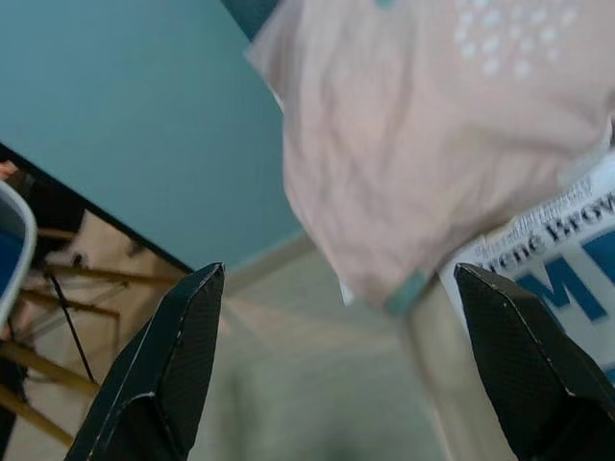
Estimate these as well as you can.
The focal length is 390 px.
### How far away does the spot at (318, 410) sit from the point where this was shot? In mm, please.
812

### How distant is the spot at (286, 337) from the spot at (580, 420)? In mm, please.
821

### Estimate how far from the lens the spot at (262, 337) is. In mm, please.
872

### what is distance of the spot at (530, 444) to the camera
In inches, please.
3.1

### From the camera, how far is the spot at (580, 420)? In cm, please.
6.8

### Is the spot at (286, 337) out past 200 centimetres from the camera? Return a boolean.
False

